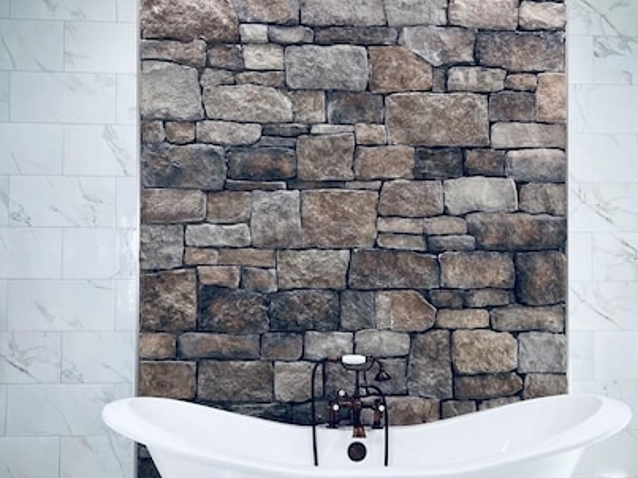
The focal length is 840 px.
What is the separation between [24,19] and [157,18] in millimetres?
530

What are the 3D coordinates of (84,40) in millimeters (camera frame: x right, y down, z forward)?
(-894, -757, 3262)

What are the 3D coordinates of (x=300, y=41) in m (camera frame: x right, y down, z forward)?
(-0.07, -0.74, 3.19)

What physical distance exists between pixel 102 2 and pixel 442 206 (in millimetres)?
1524

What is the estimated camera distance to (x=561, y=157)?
3.22 m

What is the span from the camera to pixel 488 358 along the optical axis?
3.15 meters

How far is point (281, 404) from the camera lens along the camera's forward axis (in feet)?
10.1

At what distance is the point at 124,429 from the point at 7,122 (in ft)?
4.77

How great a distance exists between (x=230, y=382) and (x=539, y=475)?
1.22 meters

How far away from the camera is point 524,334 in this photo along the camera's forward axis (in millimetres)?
3169

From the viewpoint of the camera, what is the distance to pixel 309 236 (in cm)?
314

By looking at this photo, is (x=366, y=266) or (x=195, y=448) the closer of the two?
(x=195, y=448)

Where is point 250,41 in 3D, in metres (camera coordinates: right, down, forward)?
(-0.25, -0.73, 3.17)

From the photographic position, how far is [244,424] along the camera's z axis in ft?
9.63

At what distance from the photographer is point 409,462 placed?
2.94 metres

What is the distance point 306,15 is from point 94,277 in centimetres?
127

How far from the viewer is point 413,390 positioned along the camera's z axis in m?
3.12

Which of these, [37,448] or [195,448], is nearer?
[195,448]

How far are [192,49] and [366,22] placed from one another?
26.0 inches

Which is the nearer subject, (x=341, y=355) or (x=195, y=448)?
(x=195, y=448)

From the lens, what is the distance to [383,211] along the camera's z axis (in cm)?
317
